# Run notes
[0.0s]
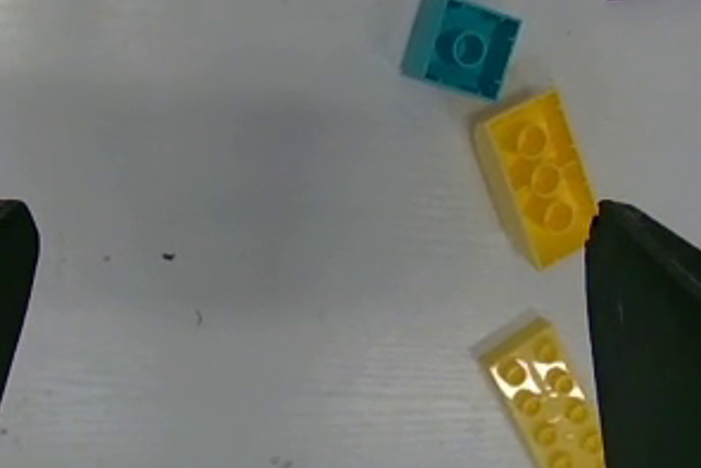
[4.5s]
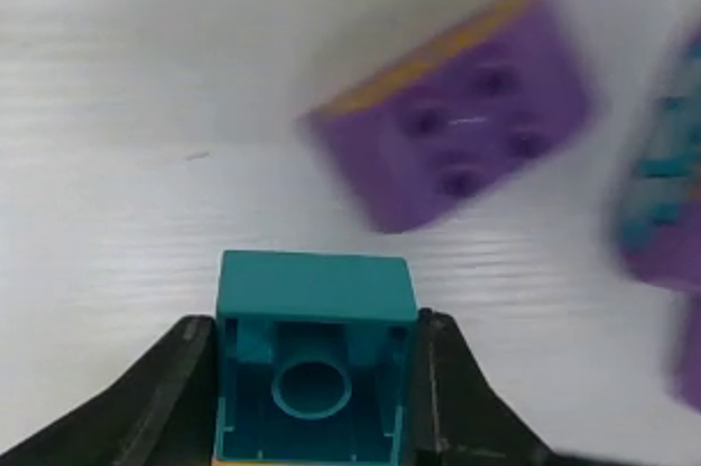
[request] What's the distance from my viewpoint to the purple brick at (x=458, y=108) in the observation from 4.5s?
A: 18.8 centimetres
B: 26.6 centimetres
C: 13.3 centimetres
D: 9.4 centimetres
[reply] A
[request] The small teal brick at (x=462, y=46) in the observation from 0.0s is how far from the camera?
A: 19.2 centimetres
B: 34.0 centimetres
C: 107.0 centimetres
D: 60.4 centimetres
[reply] B
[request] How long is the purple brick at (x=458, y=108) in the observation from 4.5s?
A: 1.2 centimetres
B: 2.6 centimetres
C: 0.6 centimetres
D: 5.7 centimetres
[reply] D
